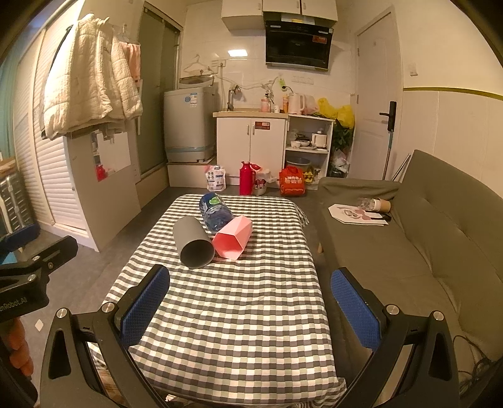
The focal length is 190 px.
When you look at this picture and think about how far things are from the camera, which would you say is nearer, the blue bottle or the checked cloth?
the checked cloth
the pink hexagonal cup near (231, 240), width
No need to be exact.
6 cm
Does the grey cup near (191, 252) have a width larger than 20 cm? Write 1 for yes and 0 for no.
0
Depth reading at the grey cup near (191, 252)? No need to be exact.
39 cm
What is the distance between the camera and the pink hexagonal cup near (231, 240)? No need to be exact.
40 cm
